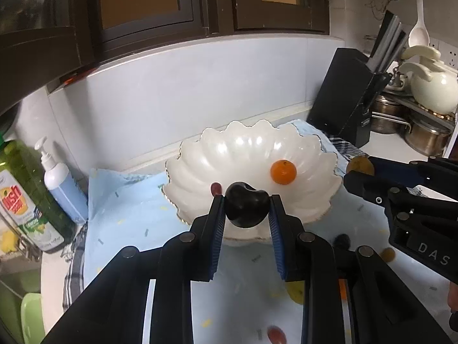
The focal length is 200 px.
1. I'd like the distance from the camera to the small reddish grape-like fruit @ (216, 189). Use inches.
Around 13.2 in
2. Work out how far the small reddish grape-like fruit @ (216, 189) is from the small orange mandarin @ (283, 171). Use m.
Around 0.121 m
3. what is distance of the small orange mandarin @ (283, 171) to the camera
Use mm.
Around 339 mm
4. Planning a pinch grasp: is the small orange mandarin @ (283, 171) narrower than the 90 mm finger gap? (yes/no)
Yes
